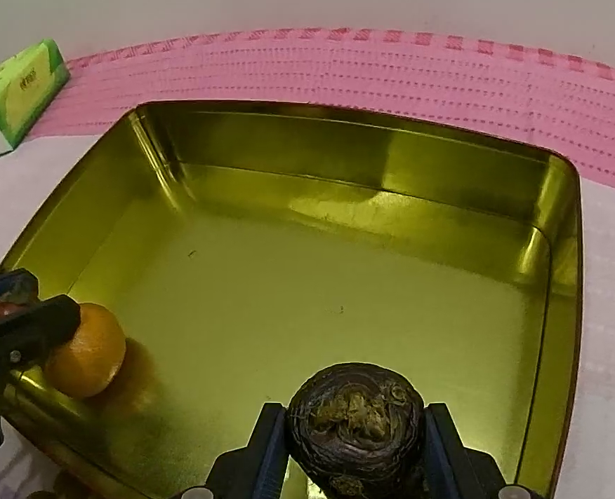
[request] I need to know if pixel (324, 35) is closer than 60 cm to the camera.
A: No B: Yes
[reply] B
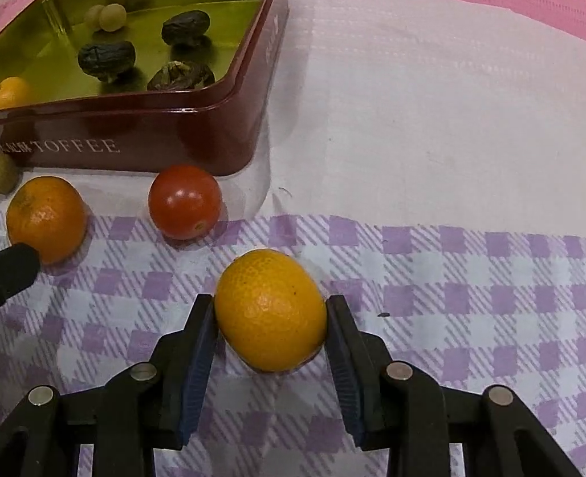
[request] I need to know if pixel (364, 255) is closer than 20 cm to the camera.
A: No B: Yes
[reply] B
